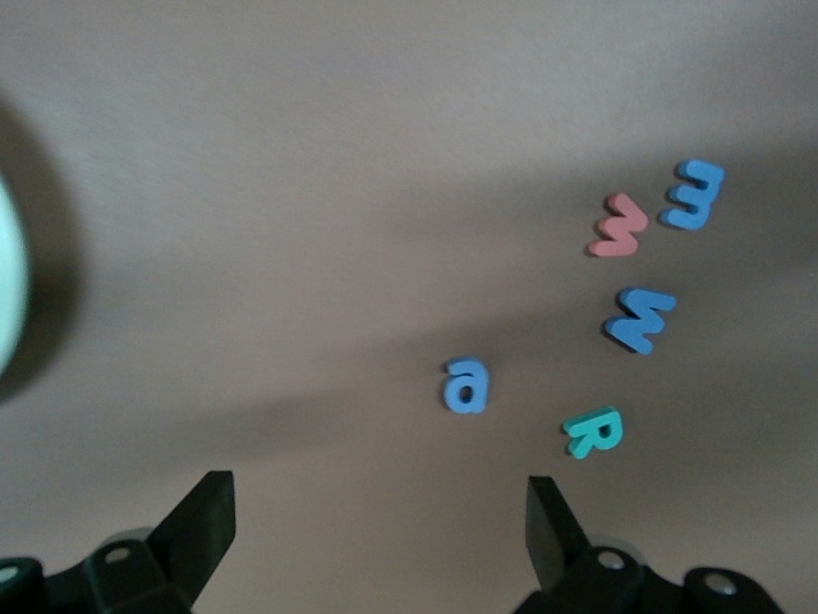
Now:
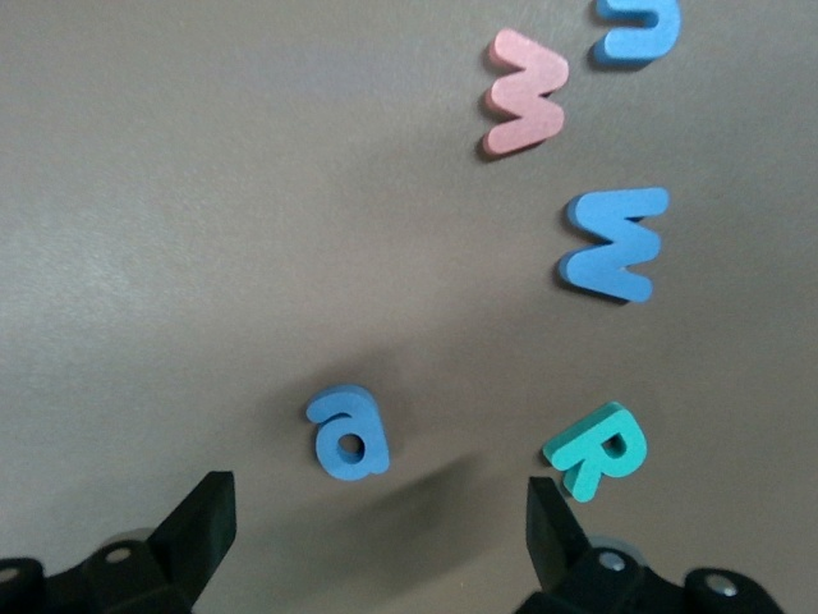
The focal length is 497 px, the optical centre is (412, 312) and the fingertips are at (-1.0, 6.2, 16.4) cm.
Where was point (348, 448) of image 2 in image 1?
[464, 394]
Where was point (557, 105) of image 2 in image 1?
[635, 239]
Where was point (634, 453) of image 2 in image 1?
[614, 437]
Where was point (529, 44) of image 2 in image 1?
[632, 203]
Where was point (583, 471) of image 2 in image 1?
[583, 441]
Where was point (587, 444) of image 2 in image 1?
[590, 426]
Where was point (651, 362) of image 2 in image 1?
[637, 389]
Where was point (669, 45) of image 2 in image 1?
[700, 225]
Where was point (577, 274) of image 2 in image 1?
[615, 330]
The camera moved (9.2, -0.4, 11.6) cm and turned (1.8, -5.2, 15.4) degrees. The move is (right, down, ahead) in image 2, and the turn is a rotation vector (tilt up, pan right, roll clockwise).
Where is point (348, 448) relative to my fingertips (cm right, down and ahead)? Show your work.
Match in image 1: (464, 394)
Lens distortion: small
With the camera's turn undone = (464, 394) rotated by (-1.8, 5.2, -15.4) degrees = (533, 388)
Parallax in x = 533 − 348 = 185 px
Pixels from centre = 533 − 412 = 121 px
Depth = (focal length × move right − pixels from centre × move ahead) ÷ parallax = (497 × 9.2 − 121 × 11.6) ÷ 185 = (4572.4 − 1403.6) ÷ 185 = 3168.8 ÷ 185 = 17.1 cm
Right of the camera = (x − centre x) × depth ÷ focal length = (348 − 412) × 17.1 ÷ 497 = -2.2 cm
Down from the camera = (y − centre y) × depth ÷ focal length = (448 − 312) × 17.1 ÷ 497 = 4.7 cm
Offset = (right, down, depth) − fingertips = (-2.2, 4.7, 17.1) − (-1.0, 6.2, 16.4) = (-1.2, -1.5, 0.7) cm
Between the fingers? maybe
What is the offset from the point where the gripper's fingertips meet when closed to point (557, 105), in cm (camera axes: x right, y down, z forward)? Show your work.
Match in image 1: (635, 239)
Lens distortion: small
With the camera's turn undone = (635, 239) rotated by (-1.8, 5.2, -15.4) degrees = (663, 187)
Parallax in x = 663 − 557 = 106 px
Pixels from centre = 663 − 412 = 251 px
Depth = (focal length × move right − pixels from centre × move ahead) ÷ parallax = (497 × 9.2 − 251 × 11.6) ÷ 106 = (4572.4 − 2911.6) ÷ 106 = 1660.8 ÷ 106 = 15.7 cm
Right of the camera = (x − centre x) × depth ÷ focal length = (557 − 412) × 15.7 ÷ 497 = 4.6 cm
Down from the camera = (y − centre y) × depth ÷ focal length = (105 − 312) × 15.7 ÷ 497 = -6.5 cm
Offset = (right, down, depth) − fingertips = (4.6, -6.5, 15.7) − (-1.0, 6.2, 16.4) = (5.6, -12.7, -0.7) cm
Between the fingers? no
